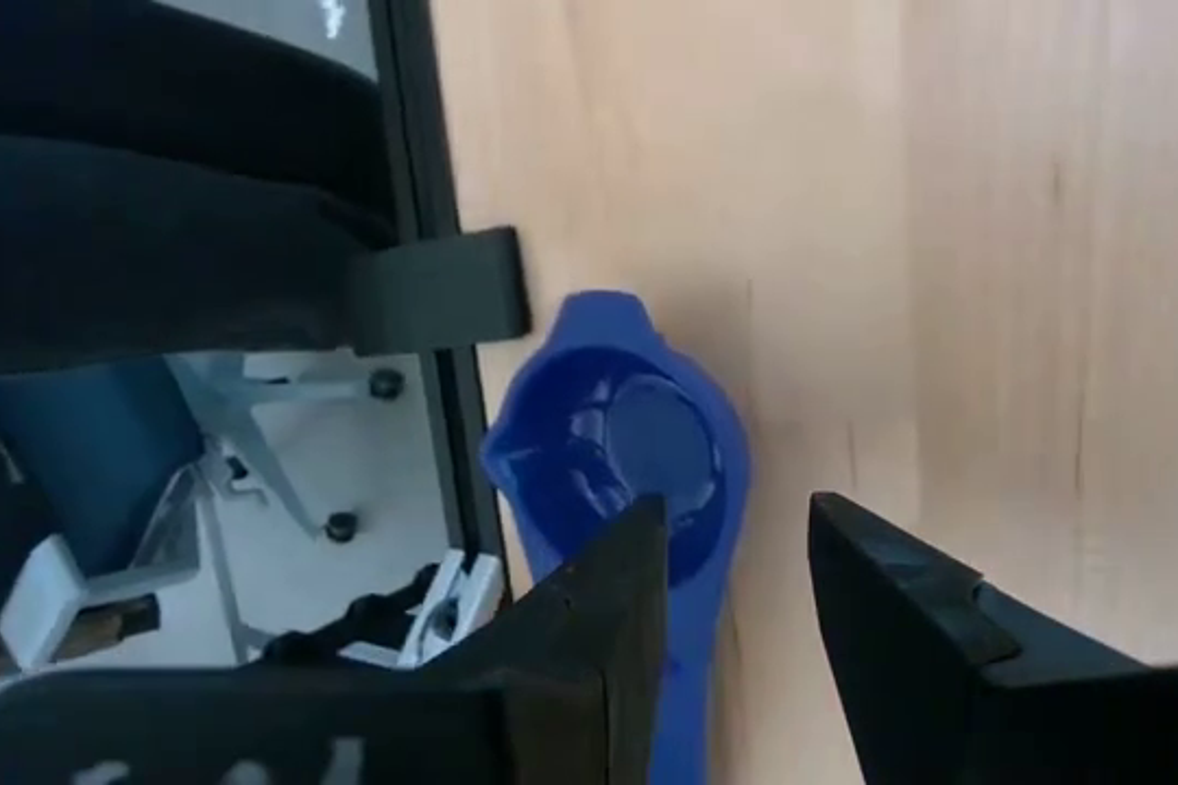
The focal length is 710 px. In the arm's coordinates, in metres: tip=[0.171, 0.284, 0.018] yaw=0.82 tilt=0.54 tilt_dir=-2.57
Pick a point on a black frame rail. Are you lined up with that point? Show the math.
Black frame rail: pixel (415, 136)
Spot straight below the gripper: (821, 457)
Gap right in the image ~ -0.103 m
Gap up in the image ~ 0.065 m
Image right, in the arm's axes = (cos(yaw), sin(yaw)) = (cos(0.82), sin(0.82)) = (0.682, 0.731)
Image up, in the arm's axes = (-sin(yaw), cos(yaw)) = (-0.731, 0.682)
Move = gap right * image right + gap up * image up = -0.103 * (0.682, 0.731) + 0.065 * (-0.731, 0.682) = (-0.118, -0.031) m
Goal = tip + move = (0.171, 0.284) + (-0.118, -0.031) = (0.053, 0.253) m
Length of the move = sqrt((-0.118)**2 + (-0.031)**2) = 0.122 m
Lined up (within 0.02 m)? 0.122 >= 0.02, so no
